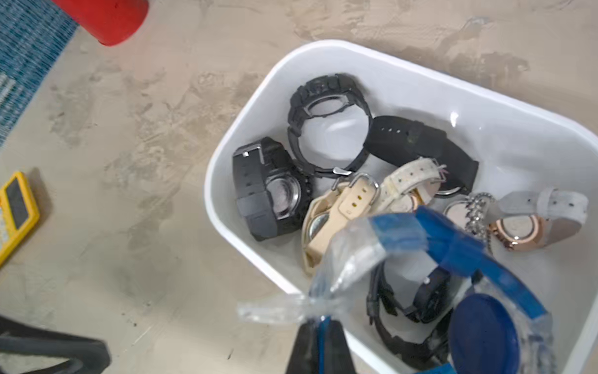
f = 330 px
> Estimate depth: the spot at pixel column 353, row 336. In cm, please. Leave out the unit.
18.5
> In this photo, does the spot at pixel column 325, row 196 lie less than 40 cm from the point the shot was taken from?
Yes
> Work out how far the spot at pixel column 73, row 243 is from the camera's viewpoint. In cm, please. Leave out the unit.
38.4
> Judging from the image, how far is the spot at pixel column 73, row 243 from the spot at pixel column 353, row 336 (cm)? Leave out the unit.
34.0
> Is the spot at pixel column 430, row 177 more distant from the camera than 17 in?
No
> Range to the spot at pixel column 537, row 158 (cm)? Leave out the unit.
20.9
